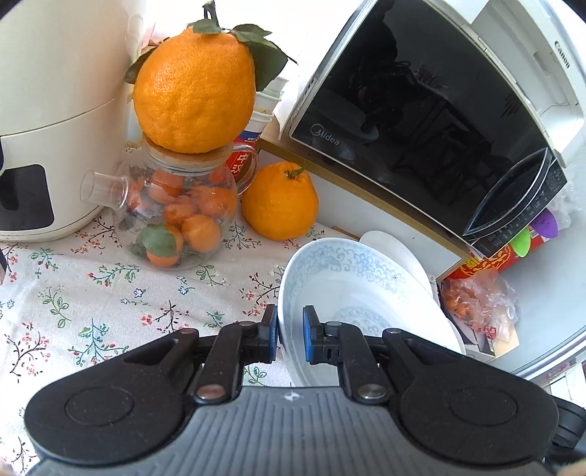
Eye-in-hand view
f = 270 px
d(the surface at (87,297), the surface at (463,126)) = 18 inches.
the surface at (232,276) observed depth = 12 inches.
the surface at (487,209) observed depth = 14 inches.
the surface at (463,126) vs the surface at (363,439) nearer camera = The surface at (363,439).
